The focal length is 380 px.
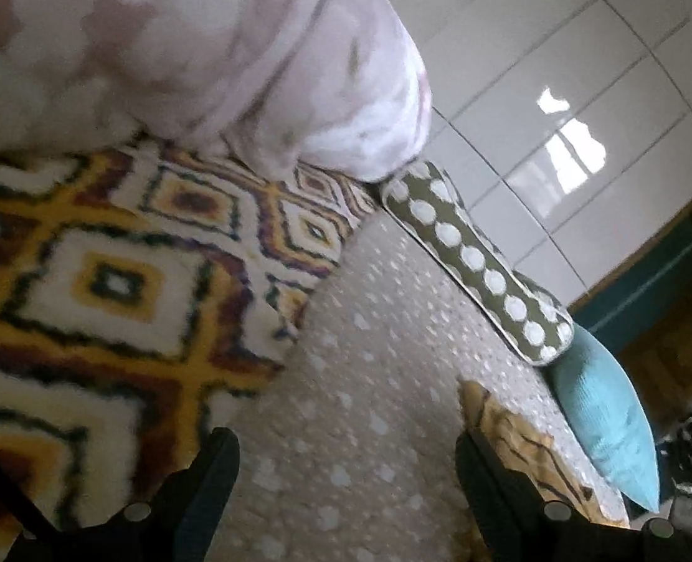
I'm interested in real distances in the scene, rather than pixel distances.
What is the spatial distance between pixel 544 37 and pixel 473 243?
6.037ft

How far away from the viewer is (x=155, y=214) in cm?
22.5

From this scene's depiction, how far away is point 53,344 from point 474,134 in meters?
2.074

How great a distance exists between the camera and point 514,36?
5.276ft

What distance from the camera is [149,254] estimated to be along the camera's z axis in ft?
0.650

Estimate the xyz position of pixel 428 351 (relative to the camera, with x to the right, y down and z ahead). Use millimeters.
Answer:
(81, 68, 366)

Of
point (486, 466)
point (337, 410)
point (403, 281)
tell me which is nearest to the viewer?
point (486, 466)

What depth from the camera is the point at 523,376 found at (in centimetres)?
56.1

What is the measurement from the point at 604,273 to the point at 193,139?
7.651 feet

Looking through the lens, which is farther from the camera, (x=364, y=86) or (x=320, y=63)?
(x=364, y=86)

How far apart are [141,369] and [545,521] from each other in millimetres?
162

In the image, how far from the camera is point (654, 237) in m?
1.791

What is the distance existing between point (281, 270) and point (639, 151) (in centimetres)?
230.1

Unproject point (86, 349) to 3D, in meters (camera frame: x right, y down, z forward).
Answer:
(-0.112, 0.026, 0.136)

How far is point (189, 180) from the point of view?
0.919 feet

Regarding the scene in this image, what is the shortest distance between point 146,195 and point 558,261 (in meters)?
2.211

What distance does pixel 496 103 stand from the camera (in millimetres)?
1772

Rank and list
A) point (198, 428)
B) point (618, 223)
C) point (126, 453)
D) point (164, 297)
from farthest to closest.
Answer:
point (618, 223), point (164, 297), point (198, 428), point (126, 453)

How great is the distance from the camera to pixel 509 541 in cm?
6.6

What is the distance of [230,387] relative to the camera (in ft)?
0.584

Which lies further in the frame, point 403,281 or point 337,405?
point 403,281

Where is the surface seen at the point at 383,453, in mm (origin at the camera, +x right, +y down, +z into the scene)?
(23, 104, 216)

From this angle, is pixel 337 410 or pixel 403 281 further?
pixel 403 281
